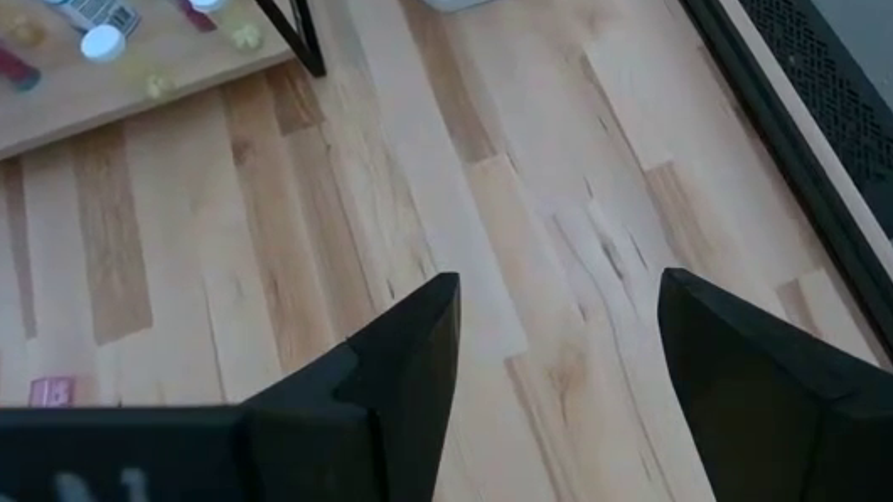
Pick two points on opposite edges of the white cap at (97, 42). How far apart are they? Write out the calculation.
True size ~ 3.0 cm
Edge pixels: (81, 42), (125, 42)
Apparent size = 125 - 81 = 44 px
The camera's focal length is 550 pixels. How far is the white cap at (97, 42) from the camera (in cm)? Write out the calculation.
Depth = focal length * true size / apparent size = 550 * 3.0 / 44 = 37.5 cm
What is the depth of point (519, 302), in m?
0.401
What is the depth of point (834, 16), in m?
1.414
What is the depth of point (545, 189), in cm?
42.6
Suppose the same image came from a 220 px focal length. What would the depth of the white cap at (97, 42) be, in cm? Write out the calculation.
Depth = focal length * true size / apparent size = 220 * 3.0 / 44 = 15.0 cm
